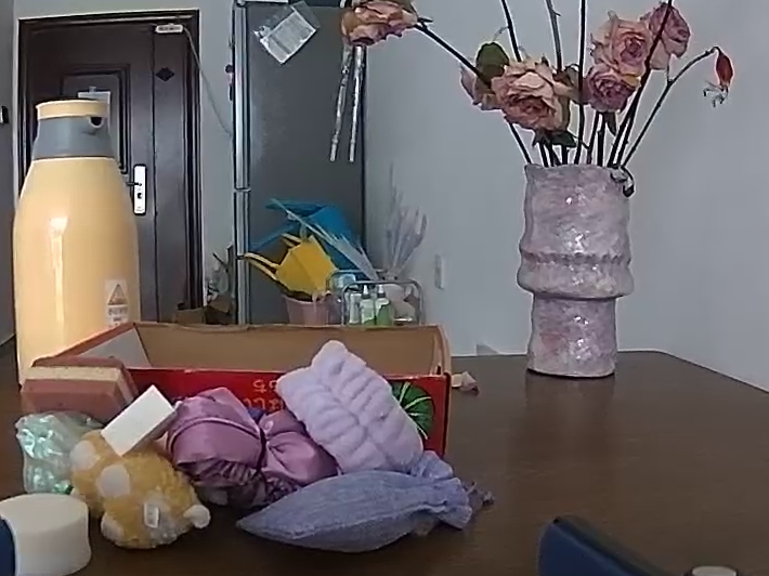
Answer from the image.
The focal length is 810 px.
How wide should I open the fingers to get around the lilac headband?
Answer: About 5.6cm, judging by the image.
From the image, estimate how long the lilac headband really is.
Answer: It comes to about 9.4cm.
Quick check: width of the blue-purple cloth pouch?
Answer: Somewhere near 4.7cm.
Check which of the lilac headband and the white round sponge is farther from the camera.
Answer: The lilac headband is the more distant one.
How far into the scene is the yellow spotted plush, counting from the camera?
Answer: 44.7cm or so.
